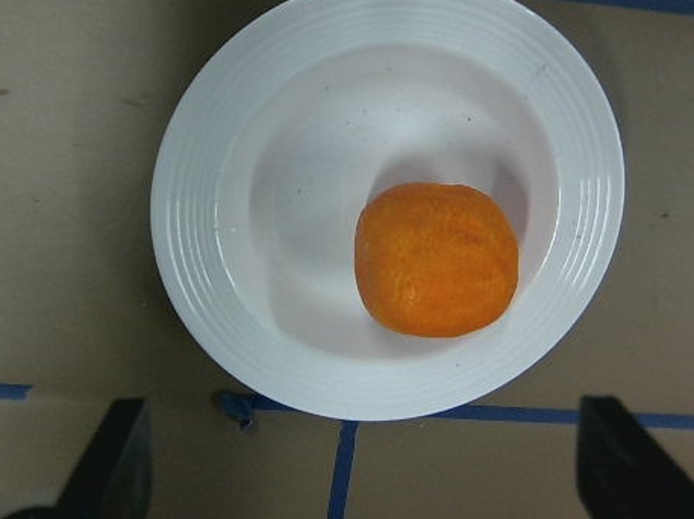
Question: How wide should I open the fingers to get around the orange at (435,244)? Tell me briefly.
Answer: Close to 78 mm.

Question: Give an estimate of the distance between the orange at (435,244) and the white round plate at (378,82). Tell me briefly.
Answer: approx 84 mm

